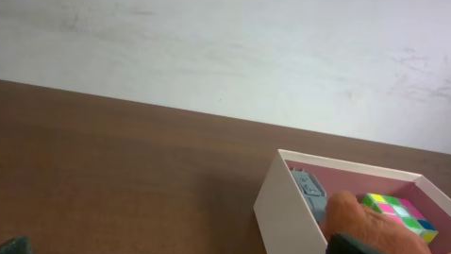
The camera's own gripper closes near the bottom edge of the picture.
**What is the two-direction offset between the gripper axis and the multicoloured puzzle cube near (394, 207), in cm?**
25.5 cm to the right, 15.9 cm down

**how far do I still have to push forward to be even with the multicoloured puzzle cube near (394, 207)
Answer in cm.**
approx. 22.4 cm

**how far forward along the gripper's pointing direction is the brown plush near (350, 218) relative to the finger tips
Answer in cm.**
approx. 11.9 cm

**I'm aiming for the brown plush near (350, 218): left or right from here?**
right

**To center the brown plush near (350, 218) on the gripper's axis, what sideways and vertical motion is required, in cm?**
13.3 cm to the right, 8.8 cm down

